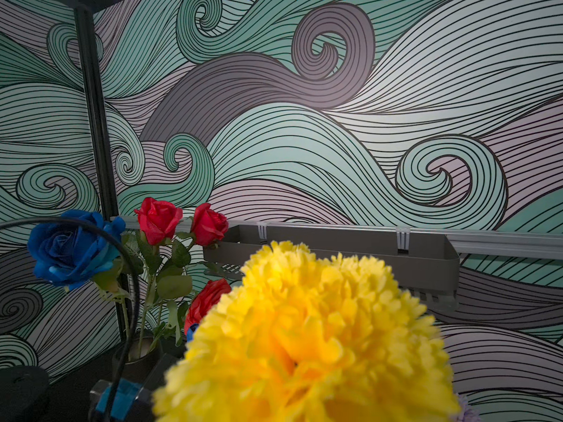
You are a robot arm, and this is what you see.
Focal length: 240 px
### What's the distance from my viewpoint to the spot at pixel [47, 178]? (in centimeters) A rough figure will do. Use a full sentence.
The spot at pixel [47, 178] lies at roughly 66 cm from the camera.

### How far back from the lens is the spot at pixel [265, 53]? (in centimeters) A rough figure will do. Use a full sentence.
The z-distance from the camera to the spot at pixel [265, 53] is 49 cm.

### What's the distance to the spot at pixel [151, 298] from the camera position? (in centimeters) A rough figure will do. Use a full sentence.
The estimated depth of the spot at pixel [151, 298] from the camera is 37 cm.

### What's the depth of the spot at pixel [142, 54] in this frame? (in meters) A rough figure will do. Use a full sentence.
The spot at pixel [142, 54] lies at roughly 0.64 m from the camera.

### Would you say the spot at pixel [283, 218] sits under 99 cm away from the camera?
yes

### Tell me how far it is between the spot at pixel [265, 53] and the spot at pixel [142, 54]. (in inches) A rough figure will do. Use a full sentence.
As the crow flies, the spot at pixel [265, 53] to the spot at pixel [142, 54] is 14 in.

